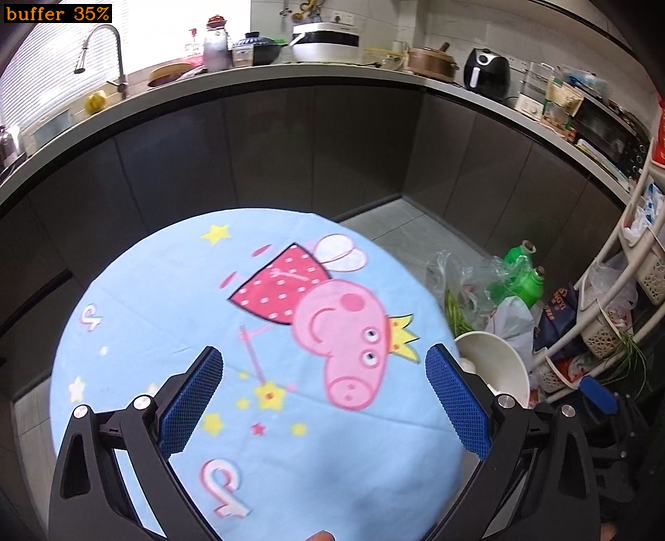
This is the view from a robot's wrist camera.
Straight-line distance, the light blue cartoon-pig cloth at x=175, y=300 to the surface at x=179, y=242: 5in.
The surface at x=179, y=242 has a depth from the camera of 14in.
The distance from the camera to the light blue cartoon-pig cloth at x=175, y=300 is 11in.
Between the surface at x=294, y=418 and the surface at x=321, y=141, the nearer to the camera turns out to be the surface at x=294, y=418.
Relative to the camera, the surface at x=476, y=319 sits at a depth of 34in.
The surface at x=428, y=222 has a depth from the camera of 54in.
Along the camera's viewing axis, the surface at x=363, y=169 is 45in out.
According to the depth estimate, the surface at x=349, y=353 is 10in from the camera.
